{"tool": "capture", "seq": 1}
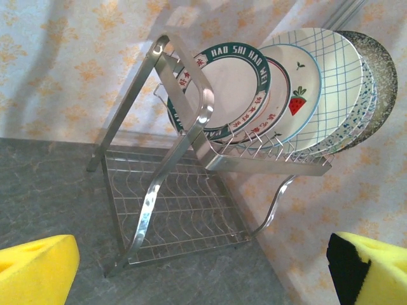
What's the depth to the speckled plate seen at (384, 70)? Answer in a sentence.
Relative to the camera, the speckled plate seen at (384, 70) sits at a depth of 46.3 centimeters.
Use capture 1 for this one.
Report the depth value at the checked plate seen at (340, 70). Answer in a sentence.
The checked plate seen at (340, 70) sits 41.8 centimeters from the camera.
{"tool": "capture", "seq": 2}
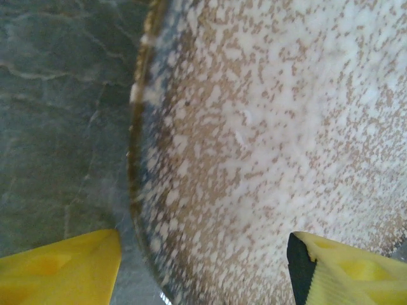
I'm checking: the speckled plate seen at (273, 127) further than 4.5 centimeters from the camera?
yes
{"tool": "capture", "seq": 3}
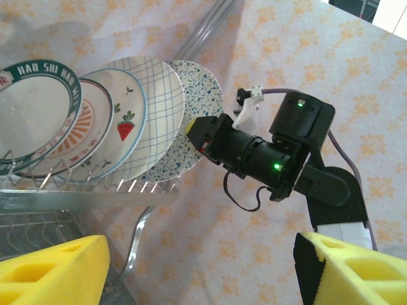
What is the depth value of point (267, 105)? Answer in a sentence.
As far as I can tell, point (267, 105) is 66.9 centimeters from the camera.
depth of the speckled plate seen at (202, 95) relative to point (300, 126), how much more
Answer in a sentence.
The extra depth of the speckled plate seen at (202, 95) over point (300, 126) is 15.0 centimeters.
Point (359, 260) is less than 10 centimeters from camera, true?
yes
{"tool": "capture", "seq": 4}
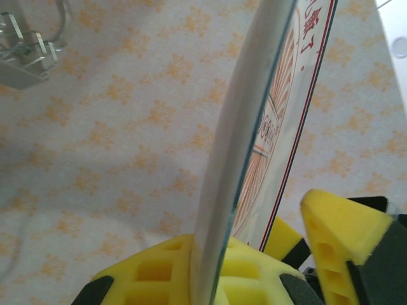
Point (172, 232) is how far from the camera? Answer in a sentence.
The range from the camera to point (172, 232) is 50.7 centimeters.
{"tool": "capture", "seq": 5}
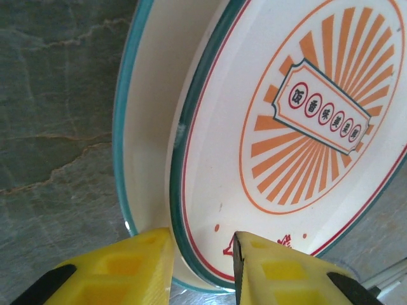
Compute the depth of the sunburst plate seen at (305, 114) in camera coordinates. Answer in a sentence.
Relative to the camera, the sunburst plate seen at (305, 114) sits at a depth of 11.1 centimeters.
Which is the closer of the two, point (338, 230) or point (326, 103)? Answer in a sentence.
Weighing point (338, 230) against point (326, 103) for camera distance, the nearer is point (326, 103).
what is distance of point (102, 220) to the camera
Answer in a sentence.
Seen from the camera, point (102, 220) lies at a depth of 10.0 centimeters.
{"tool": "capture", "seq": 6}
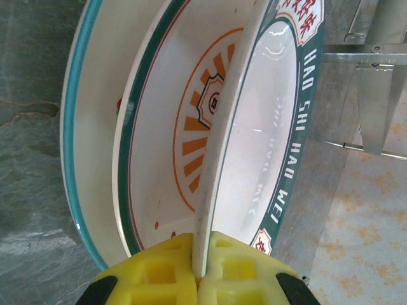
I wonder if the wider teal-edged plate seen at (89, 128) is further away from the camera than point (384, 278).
no
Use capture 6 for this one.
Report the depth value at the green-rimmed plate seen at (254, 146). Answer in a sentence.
The z-distance from the camera to the green-rimmed plate seen at (254, 146) is 16.4 centimeters.
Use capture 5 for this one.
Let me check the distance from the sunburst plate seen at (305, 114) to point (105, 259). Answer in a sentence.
The sunburst plate seen at (305, 114) and point (105, 259) sit about 9.7 centimeters from each other.
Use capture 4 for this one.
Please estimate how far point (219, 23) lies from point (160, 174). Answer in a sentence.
Point (160, 174) lies at a distance from point (219, 23) of about 31.4 centimeters.
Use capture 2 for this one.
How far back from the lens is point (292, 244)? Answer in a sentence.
The depth of point (292, 244) is 8.8 centimeters.
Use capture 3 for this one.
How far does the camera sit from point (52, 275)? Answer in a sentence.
As far as I can tell, point (52, 275) is 6.4 centimeters from the camera.
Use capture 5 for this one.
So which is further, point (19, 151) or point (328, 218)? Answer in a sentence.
Comparing point (19, 151) with point (328, 218), the object at greater depth is point (328, 218).
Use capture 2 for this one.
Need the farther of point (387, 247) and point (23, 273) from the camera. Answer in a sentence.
Between point (387, 247) and point (23, 273), the one lying at greater depth is point (387, 247).
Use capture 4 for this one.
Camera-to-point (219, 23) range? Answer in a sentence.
Measured from the camera, point (219, 23) is 47.7 centimeters away.
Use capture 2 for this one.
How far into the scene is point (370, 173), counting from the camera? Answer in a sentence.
The z-distance from the camera to point (370, 173) is 14.7 centimeters.
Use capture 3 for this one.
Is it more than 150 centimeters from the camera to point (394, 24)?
yes
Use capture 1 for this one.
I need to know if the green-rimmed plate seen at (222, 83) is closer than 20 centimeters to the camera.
no
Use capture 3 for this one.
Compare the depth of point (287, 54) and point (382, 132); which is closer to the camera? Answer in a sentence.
Point (287, 54) and point (382, 132) differ in depth, and the closer of them is point (382, 132).
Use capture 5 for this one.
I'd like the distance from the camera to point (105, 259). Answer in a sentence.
From the lens, point (105, 259) is about 7.2 centimeters away.
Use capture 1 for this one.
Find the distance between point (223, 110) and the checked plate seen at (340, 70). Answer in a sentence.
The checked plate seen at (340, 70) lies at a distance from point (223, 110) of about 21.4 centimeters.
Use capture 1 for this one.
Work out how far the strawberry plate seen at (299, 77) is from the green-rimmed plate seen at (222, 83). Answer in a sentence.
The real-world distance between the strawberry plate seen at (299, 77) and the green-rimmed plate seen at (222, 83) is approximately 13.8 centimeters.
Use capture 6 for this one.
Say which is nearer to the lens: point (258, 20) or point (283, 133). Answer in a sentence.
From the camera's viewpoint, the closer of point (258, 20) and point (283, 133) is point (258, 20).
